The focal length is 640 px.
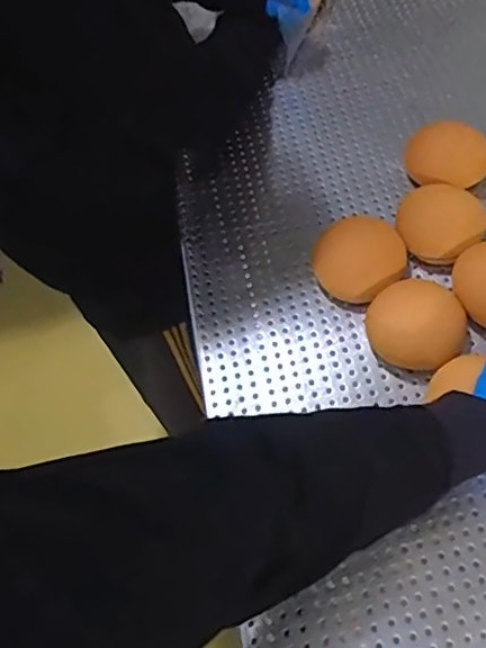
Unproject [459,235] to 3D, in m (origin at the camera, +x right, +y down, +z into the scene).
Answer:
(0.231, -0.094, 0.659)

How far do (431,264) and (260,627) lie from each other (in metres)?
0.39

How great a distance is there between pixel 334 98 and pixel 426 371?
407 mm

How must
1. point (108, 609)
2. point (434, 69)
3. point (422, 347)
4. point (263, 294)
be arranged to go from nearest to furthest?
point (108, 609) < point (422, 347) < point (263, 294) < point (434, 69)

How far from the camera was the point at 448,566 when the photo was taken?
55.9 centimetres

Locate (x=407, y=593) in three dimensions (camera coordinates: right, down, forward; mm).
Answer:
(142, 228, 553)

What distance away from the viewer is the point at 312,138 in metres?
0.82

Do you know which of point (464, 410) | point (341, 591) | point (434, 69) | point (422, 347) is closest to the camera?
point (464, 410)

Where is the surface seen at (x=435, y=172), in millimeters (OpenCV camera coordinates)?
(231, -181, 738)

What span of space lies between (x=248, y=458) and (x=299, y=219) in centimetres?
41.7

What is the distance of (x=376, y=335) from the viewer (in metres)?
0.65

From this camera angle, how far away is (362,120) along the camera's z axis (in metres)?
0.82

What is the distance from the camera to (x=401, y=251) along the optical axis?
0.68m

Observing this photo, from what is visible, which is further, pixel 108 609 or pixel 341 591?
pixel 341 591

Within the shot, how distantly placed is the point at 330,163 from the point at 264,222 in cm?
12.2

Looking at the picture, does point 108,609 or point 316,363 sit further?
point 316,363

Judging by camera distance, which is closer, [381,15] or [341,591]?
[341,591]

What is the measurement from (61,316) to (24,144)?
90.7cm

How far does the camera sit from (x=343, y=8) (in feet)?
3.01

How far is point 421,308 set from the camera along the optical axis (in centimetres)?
63.3

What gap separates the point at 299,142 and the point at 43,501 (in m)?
0.62

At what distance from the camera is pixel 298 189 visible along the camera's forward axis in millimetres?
787

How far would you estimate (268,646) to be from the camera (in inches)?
21.65
